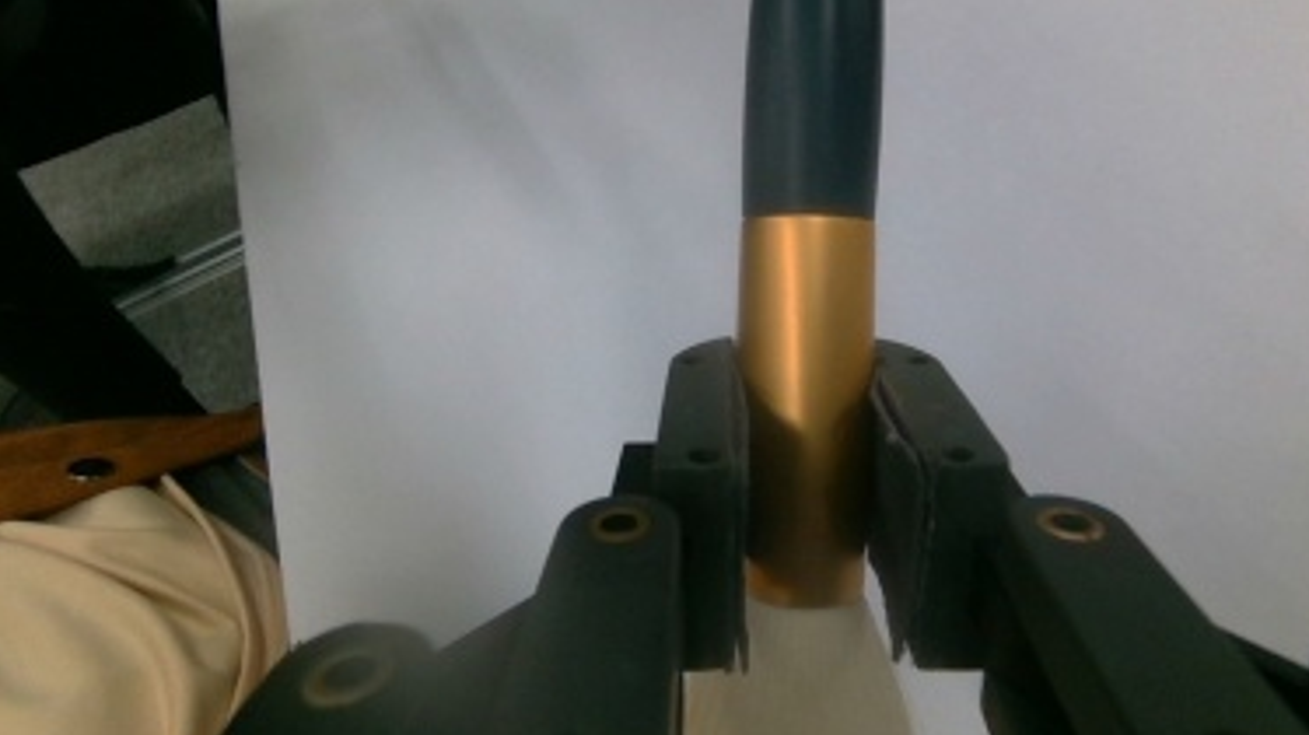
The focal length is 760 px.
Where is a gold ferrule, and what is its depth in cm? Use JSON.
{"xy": [806, 320], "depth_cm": 7.9}
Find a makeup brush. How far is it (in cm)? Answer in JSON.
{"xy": [806, 715], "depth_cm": 14.9}
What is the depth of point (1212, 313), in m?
0.21
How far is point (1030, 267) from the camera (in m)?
0.23
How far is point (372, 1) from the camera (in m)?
0.36
